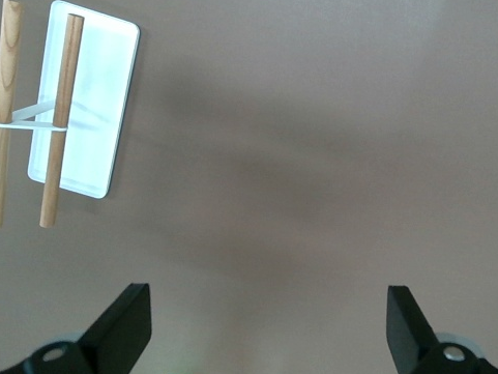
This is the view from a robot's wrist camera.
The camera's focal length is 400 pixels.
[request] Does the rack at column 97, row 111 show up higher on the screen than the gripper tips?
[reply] yes
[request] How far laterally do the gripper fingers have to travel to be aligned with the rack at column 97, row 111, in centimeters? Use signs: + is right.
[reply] -24.4
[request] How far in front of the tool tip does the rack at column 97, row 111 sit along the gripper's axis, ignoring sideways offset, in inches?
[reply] 13.9
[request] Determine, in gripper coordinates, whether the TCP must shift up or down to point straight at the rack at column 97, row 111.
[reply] up
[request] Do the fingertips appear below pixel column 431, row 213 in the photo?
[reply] yes
